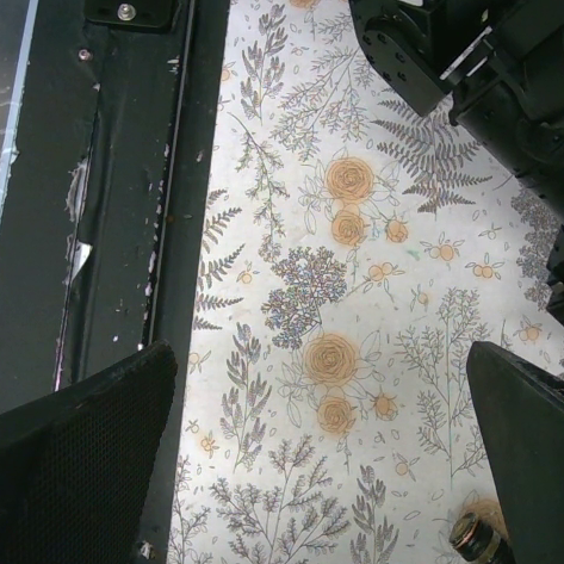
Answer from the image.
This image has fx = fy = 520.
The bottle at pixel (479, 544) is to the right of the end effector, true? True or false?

true

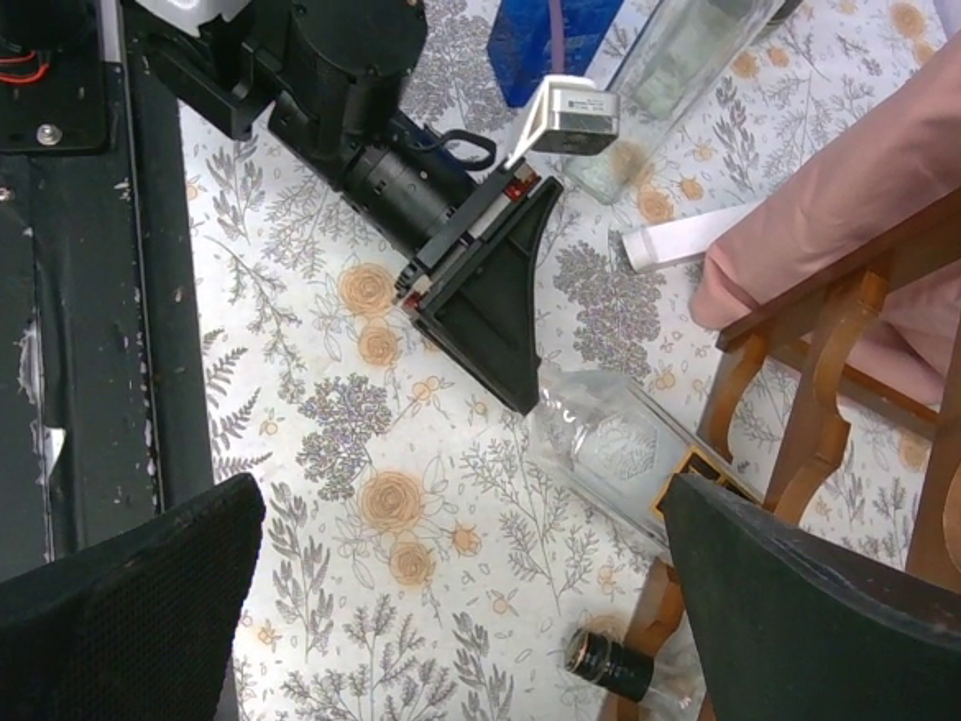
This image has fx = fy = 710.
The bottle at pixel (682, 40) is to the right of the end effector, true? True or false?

true

